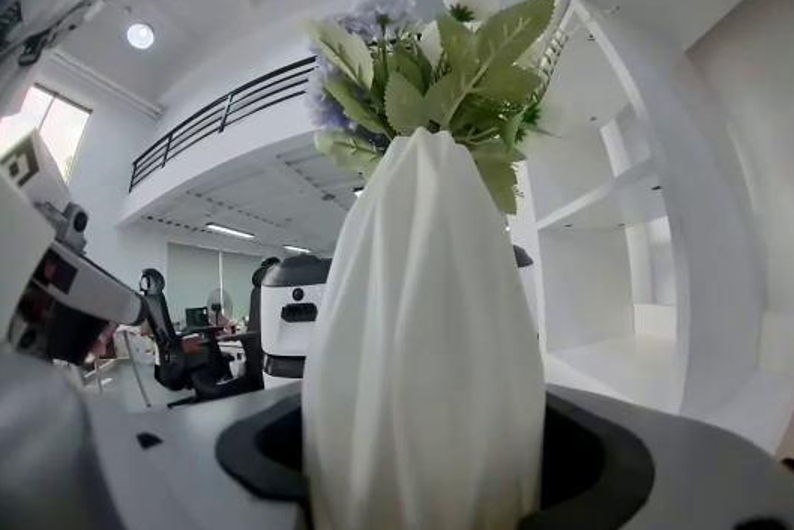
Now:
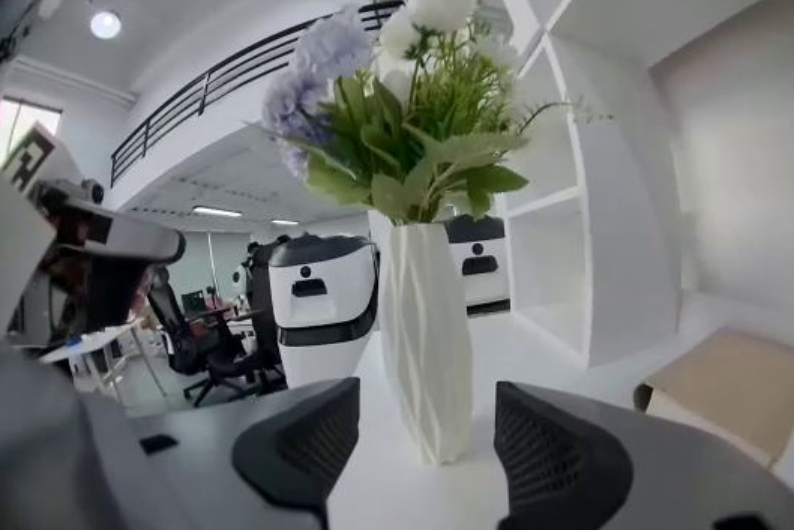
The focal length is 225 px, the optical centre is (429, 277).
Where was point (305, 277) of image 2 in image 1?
[297, 300]
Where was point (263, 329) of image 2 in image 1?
[252, 353]
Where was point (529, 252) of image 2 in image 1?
[562, 279]
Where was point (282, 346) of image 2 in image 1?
[267, 374]
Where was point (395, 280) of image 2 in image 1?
moved
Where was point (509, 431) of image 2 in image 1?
on the gripper
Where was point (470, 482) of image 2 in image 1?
out of view
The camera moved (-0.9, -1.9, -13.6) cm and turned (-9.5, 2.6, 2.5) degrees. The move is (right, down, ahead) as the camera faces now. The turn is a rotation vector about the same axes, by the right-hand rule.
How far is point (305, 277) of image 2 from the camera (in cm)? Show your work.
Match in image 1: (297, 300)
Lens distortion: too large to triangulate
Estimated depth ≈ 96.8 cm
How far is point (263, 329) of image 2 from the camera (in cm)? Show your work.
Match in image 1: (252, 353)
Lens distortion: too large to triangulate
Estimated depth ≈ 123.7 cm
